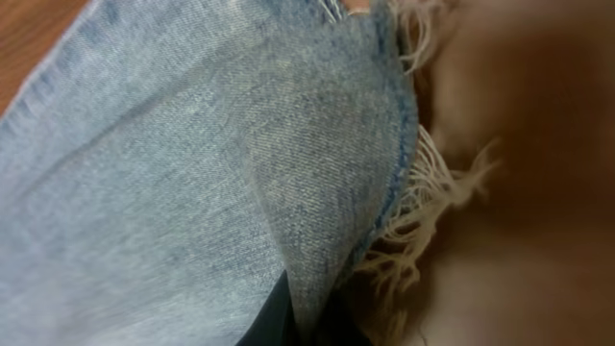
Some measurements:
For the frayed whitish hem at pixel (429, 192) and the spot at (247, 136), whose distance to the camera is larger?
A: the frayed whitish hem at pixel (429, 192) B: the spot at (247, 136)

B: the spot at (247, 136)

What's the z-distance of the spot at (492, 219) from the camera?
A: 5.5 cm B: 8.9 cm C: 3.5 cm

B: 8.9 cm

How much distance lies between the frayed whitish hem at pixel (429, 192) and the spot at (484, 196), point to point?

1.5 cm

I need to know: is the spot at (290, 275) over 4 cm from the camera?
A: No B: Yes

B: Yes

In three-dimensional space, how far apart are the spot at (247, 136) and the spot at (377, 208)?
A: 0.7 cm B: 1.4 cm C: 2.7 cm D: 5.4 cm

D: 5.4 cm

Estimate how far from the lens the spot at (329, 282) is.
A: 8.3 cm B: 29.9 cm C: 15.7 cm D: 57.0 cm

A: 8.3 cm

